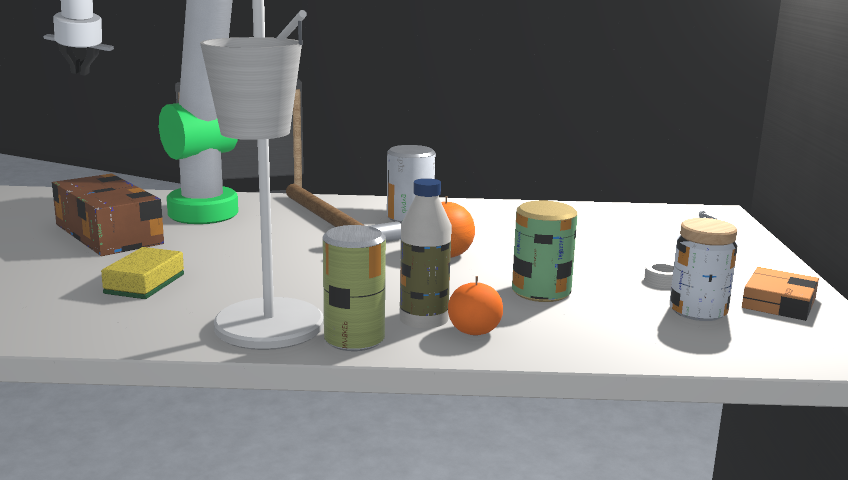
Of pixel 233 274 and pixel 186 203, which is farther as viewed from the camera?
pixel 186 203

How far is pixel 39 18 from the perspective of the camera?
201.85 inches

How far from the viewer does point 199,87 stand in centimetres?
129.1

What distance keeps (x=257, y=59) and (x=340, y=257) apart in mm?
233

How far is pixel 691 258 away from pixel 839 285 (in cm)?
30.5

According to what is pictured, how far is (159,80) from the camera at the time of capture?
4864 millimetres

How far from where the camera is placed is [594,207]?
1.491 meters

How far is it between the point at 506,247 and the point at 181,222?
49.4 centimetres

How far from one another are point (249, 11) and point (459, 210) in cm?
358.4

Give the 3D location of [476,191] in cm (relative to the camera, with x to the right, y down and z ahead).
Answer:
(24.7, -22.9, 420.7)

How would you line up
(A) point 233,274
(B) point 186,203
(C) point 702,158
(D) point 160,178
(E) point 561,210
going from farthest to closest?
(D) point 160,178 > (C) point 702,158 > (B) point 186,203 > (A) point 233,274 > (E) point 561,210

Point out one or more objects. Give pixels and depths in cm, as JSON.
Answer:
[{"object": "box", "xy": [780, 293], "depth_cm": 105.7}]

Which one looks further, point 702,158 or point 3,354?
point 702,158

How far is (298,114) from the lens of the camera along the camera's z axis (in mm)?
3093

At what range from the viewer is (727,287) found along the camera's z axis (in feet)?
3.386

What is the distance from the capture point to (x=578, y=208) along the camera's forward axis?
58.39 inches

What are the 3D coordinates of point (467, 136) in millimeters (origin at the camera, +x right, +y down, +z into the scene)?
(202, -481, 4149)

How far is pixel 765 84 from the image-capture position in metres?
3.523
